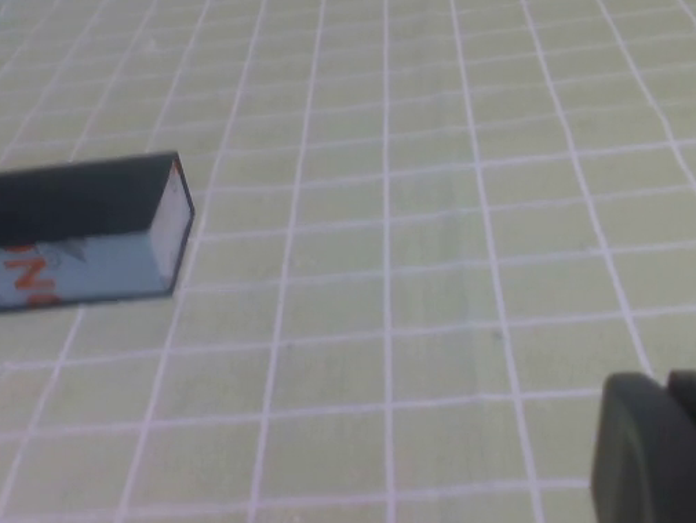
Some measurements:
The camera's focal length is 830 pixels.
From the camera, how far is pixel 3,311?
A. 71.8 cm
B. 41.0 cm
B. 41.0 cm

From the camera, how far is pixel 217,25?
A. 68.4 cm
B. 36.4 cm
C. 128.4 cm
A. 68.4 cm

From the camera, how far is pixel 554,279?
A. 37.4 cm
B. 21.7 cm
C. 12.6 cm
A. 37.4 cm

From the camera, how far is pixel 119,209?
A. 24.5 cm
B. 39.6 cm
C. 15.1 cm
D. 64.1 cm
B. 39.6 cm

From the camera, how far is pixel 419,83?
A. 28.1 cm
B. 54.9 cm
B. 54.9 cm

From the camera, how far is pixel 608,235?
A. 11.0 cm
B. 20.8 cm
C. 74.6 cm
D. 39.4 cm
D. 39.4 cm

